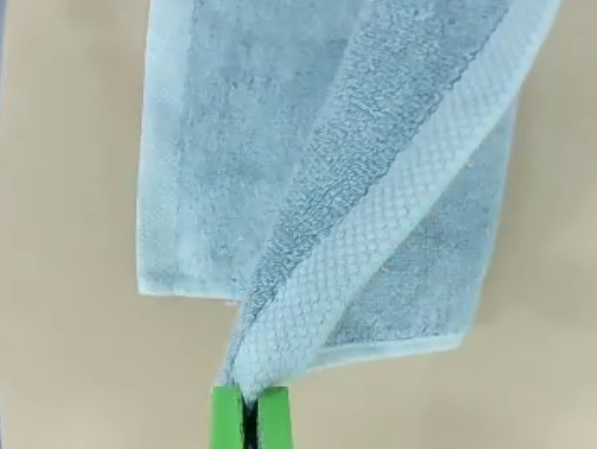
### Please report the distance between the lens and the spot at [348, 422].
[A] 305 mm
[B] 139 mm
A

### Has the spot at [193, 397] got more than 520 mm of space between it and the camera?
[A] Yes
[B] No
B

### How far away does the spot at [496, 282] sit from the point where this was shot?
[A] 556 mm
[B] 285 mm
B

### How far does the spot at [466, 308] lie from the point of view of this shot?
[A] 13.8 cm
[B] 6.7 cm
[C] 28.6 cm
C

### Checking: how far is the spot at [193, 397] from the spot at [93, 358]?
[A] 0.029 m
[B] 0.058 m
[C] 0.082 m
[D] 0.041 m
B

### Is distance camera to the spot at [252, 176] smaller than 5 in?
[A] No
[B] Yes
A

